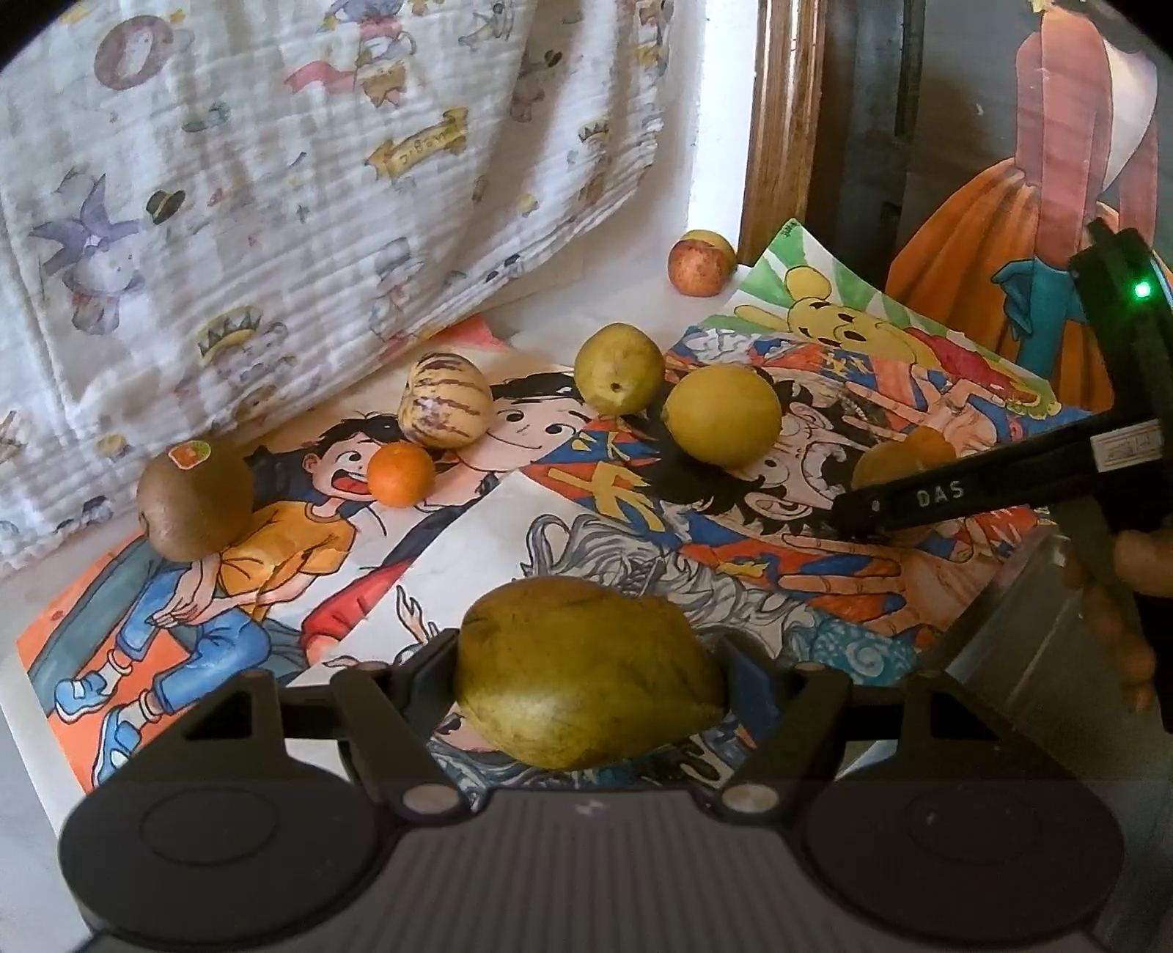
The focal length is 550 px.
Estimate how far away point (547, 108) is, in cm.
31.8
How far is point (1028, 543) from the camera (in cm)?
23.1
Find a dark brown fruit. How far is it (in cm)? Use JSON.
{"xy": [193, 498], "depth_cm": 19.6}
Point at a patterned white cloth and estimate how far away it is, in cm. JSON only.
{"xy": [246, 200], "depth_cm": 17.9}
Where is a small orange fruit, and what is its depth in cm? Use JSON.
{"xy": [401, 471], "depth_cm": 24.6}
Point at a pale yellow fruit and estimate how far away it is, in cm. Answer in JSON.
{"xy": [723, 415], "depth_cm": 26.8}
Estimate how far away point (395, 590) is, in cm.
21.2
